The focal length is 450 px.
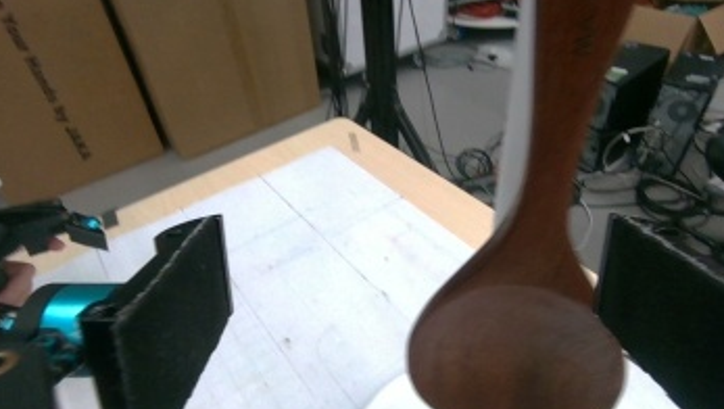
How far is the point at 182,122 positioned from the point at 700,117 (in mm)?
1883

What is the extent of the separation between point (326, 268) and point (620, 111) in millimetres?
1384

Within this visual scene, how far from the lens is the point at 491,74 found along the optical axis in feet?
7.764

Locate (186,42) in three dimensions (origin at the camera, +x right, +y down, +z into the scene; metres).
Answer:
(-0.680, -0.627, 1.779)

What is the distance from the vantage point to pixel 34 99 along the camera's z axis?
1645 mm

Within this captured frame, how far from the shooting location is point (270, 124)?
2.185 m

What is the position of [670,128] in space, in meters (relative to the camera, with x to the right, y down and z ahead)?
(1.014, -0.249, 1.483)

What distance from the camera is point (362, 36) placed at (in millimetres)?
2171

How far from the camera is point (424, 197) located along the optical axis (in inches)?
25.40

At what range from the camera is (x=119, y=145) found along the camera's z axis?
1.905 m

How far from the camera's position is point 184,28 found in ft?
5.735

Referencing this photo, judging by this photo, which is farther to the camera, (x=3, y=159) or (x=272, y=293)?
(x=3, y=159)

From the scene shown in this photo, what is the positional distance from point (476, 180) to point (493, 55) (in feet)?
3.808

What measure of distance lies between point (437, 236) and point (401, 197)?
0.095m

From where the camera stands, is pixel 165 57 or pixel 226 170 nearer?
pixel 226 170

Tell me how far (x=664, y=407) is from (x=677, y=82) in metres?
1.423

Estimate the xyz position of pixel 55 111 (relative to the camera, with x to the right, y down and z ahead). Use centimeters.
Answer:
(-114.9, -34.7, 170.3)

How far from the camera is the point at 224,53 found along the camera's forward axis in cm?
189.1

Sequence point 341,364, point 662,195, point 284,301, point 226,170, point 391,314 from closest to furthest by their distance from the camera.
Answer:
point 341,364 → point 391,314 → point 284,301 → point 226,170 → point 662,195

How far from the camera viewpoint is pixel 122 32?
70.40 inches

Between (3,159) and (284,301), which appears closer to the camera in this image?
(284,301)

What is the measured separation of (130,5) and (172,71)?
10.58 inches

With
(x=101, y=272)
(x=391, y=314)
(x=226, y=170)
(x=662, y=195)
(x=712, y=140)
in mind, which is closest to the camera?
(x=391, y=314)
